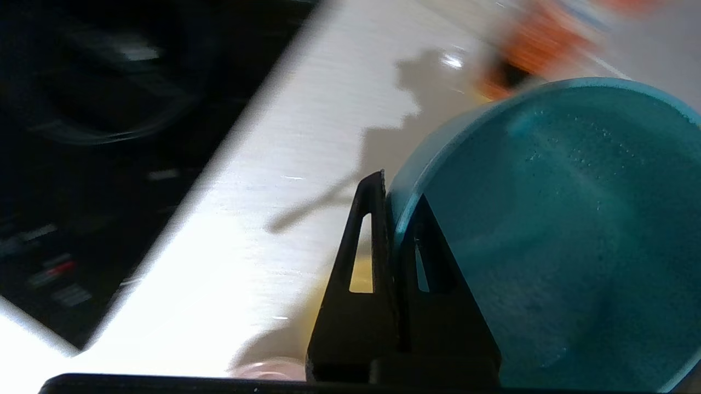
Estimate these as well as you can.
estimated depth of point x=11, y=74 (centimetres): 33.8
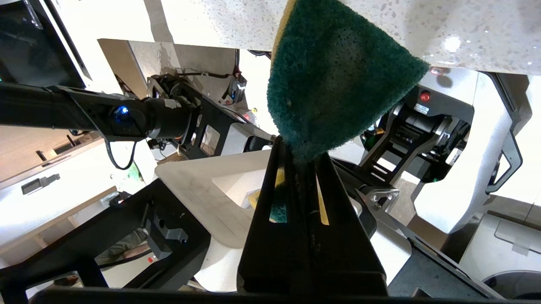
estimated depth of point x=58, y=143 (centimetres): 263.3
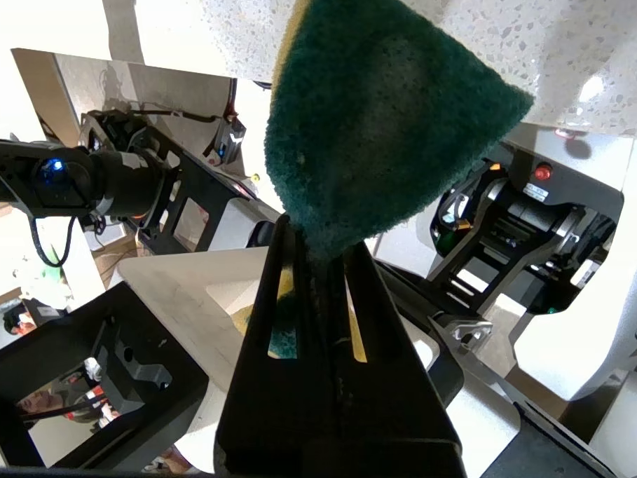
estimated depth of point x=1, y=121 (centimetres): 112.4
